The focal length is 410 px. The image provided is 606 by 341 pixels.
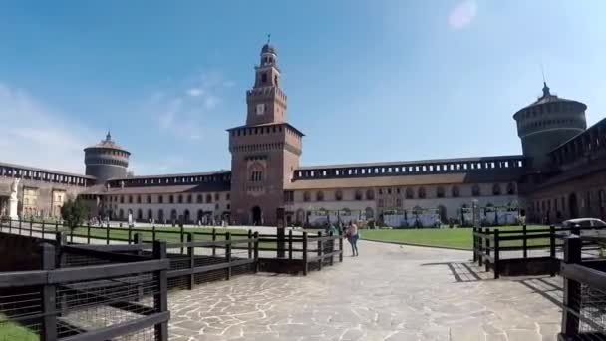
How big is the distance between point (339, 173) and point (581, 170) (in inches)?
1125

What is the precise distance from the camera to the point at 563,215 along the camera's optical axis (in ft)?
124

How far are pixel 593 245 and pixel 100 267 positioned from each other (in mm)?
14342

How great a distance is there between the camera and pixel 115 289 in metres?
8.06

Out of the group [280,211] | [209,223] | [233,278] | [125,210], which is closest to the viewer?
[233,278]

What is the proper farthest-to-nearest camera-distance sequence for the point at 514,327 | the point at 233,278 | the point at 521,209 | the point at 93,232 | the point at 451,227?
the point at 521,209, the point at 451,227, the point at 93,232, the point at 233,278, the point at 514,327

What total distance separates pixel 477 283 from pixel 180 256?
809 centimetres

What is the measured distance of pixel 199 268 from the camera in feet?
29.1

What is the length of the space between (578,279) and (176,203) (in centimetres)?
6384

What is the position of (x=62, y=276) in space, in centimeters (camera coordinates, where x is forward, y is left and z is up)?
(283, 165, -73)

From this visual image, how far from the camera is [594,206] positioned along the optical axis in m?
31.6

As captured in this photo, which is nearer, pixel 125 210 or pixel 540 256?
pixel 540 256

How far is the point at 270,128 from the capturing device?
54.8 meters

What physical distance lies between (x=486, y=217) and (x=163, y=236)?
32739 millimetres

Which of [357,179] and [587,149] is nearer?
[587,149]

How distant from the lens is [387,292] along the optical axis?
8.20m

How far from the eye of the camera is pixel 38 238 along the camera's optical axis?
22.5 m

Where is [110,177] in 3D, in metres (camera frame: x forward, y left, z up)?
(75.19, 35.27, -1.37)

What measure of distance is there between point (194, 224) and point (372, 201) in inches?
889

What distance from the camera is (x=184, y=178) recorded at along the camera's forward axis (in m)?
66.4

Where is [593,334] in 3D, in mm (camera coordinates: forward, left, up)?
(3668, -2592, -1463)

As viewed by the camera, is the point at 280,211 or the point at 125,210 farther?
the point at 125,210

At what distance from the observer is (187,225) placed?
2084 inches
